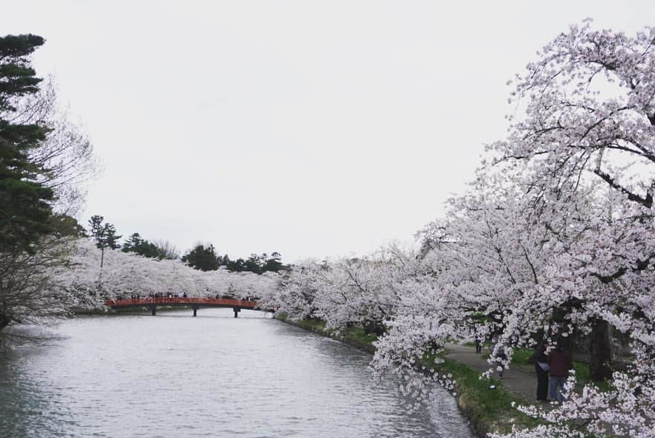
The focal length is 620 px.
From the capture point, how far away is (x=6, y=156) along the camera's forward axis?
65.0 feet

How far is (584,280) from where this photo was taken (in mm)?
9861

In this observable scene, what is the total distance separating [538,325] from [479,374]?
355 inches

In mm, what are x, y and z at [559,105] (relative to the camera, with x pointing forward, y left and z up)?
(9503, -3552, 1742)

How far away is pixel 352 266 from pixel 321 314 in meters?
5.90

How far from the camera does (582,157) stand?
352 inches

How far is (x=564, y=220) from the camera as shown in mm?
15391

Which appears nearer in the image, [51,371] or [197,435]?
[197,435]

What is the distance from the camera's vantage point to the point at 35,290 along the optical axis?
2964 centimetres

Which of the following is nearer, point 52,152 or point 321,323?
point 52,152

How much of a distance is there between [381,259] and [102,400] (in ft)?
92.4

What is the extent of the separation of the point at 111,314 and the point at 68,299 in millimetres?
34309

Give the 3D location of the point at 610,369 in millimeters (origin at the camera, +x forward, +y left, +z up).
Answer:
(17454, -8041, -4288)

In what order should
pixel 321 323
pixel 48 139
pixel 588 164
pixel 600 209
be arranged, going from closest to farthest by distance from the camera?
1. pixel 588 164
2. pixel 600 209
3. pixel 48 139
4. pixel 321 323

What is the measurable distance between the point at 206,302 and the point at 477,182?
63.6 meters

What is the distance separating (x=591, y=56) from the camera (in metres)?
8.85

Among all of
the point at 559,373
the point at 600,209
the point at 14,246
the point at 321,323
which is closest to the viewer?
the point at 559,373

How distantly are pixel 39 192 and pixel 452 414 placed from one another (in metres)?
13.8

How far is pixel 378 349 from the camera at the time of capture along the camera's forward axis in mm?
16230

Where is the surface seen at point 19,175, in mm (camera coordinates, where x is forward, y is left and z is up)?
(20512, 9993, 1394)

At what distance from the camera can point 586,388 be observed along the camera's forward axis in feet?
26.7

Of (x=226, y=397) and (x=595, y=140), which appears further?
(x=226, y=397)

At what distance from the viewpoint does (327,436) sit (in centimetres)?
1455
